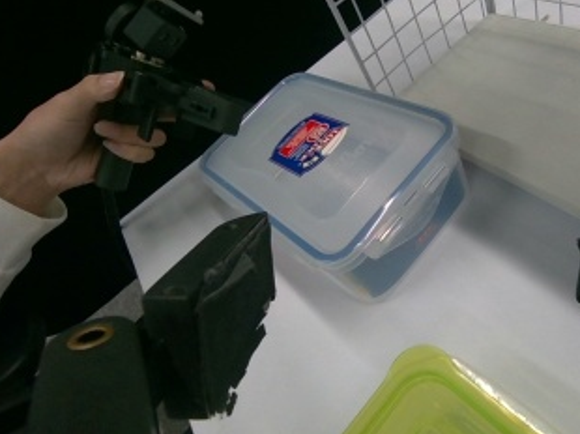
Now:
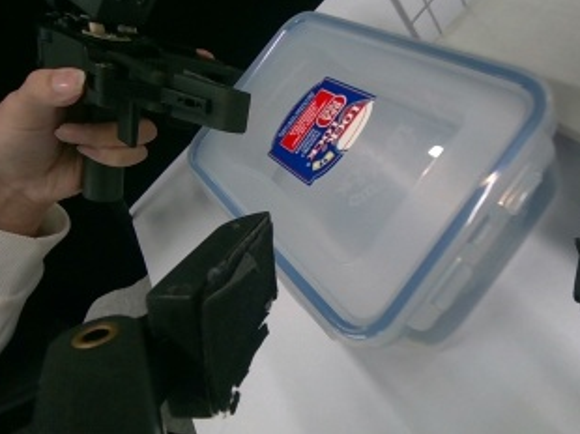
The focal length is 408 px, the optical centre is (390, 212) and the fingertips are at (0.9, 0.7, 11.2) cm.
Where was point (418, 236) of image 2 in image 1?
[370, 204]
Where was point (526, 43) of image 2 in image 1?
[450, 105]
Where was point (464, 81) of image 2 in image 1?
[405, 117]
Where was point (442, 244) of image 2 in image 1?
[386, 206]
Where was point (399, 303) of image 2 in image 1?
[357, 240]
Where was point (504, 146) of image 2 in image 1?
[426, 153]
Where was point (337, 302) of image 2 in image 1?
[315, 242]
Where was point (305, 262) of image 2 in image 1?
[294, 223]
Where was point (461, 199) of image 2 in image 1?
[399, 182]
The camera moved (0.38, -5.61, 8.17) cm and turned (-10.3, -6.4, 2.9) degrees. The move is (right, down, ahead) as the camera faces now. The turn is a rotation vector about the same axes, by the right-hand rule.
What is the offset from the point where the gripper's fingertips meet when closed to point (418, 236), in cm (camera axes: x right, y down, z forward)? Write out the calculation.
Match in image 1: (370, 204)
Lens distortion: small
Without the rotation = (370, 204) rotated by (10.3, 6.4, -2.9) degrees = (414, 129)
Parallax in y = 129 − 236 = -107 px
Pixels from centre = 129 − 212 = -83 px
Depth = (focal length × move down − pixels from centre × move ahead) / parallax = (408 × (-5.61) − (-83) × 8.17) / (-107) = (-2288.88 − (-678.11)) / (-107) = -1610.77 / (-107) = 15.1 cm
Right of the camera = (x − centre x) × depth / focal length = (418 − 390) × 15.1 / 408 = 1.0 cm
Down from the camera = (y − centre y) × depth / focal length = (236 − 212) × 15.1 / 408 = 0.9 cm
From the fingertips = (right, down, depth) − fingertips = (1.0, 0.9, 15.1) − (0.9, 0.7, 11.2) = (0.1, 0.2, 3.9) cm
Between the fingers? no
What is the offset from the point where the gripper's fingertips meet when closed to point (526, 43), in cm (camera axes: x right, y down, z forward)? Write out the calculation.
Match in image 1: (450, 105)
Lens distortion: small
Without the rotation = (450, 105) rotated by (10.3, 6.4, -2.9) degrees = (495, 14)
Parallax in x = 495 − 526 = -31 px
Pixels from centre = 495 − 390 = 105 px
Depth = (focal length × move right − pixels from centre × move ahead) / parallax = (408 × 0.38 − 105 × 8.17) / (-31) = (155.04 − 857.85) / (-31) = -702.81 / (-31) = 22.7 cm
Right of the camera = (x − centre x) × depth / focal length = (526 − 390) × 22.7 / 408 = 7.6 cm
Down from the camera = (y − centre y) × depth / focal length = (43 − 212) × 22.7 / 408 = -9.4 cm
From the fingertips = (right, down, depth) − fingertips = (7.6, -9.4, 22.7) − (0.9, 0.7, 11.2) = (6.7, -10.1, 11.5) cm
Between the fingers? no
